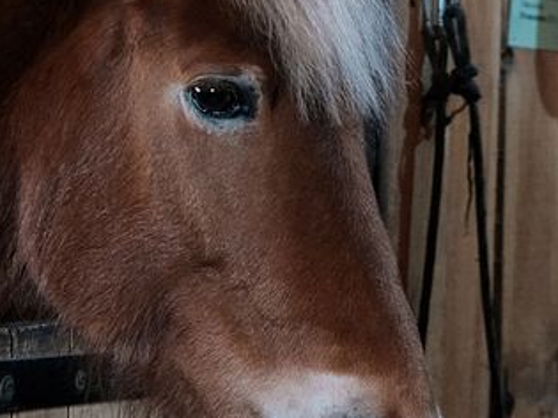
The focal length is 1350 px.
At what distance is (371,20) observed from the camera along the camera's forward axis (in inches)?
55.5

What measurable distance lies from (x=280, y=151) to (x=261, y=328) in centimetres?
17

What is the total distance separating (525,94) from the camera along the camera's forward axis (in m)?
2.39

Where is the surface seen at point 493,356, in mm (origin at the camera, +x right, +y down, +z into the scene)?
(332, 230, 2163)

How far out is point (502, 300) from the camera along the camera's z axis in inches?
92.3

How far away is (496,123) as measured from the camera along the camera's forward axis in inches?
91.2

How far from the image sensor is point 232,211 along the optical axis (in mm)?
1306

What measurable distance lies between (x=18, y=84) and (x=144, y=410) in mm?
377

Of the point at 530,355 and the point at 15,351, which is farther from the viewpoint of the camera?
the point at 530,355

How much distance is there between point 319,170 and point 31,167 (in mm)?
320

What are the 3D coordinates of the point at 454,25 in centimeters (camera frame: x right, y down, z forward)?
(26, -27, 204)

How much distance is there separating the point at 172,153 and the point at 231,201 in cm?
8

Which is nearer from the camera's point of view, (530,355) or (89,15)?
(89,15)

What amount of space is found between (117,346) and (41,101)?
272mm

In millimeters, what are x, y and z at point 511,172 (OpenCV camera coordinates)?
(394, -63, 2359)

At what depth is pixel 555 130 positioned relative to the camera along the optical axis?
247cm

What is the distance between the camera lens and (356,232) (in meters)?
1.31

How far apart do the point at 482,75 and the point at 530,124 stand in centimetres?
19

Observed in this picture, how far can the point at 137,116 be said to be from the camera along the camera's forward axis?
136cm

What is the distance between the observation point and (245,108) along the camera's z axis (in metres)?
1.33

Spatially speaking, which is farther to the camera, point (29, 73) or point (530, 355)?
point (530, 355)
